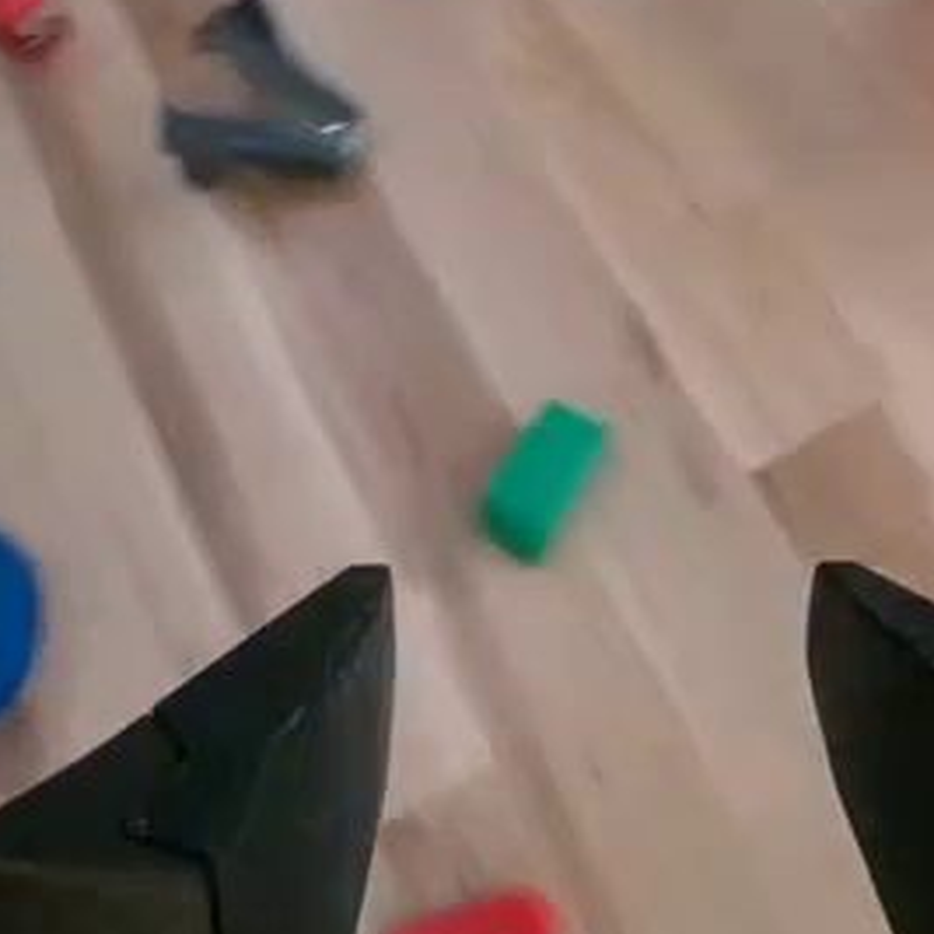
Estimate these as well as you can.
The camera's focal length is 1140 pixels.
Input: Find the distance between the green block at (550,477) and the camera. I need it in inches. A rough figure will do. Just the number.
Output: 11
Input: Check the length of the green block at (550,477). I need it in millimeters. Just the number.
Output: 39
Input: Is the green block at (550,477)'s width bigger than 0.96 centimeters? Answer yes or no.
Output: Yes
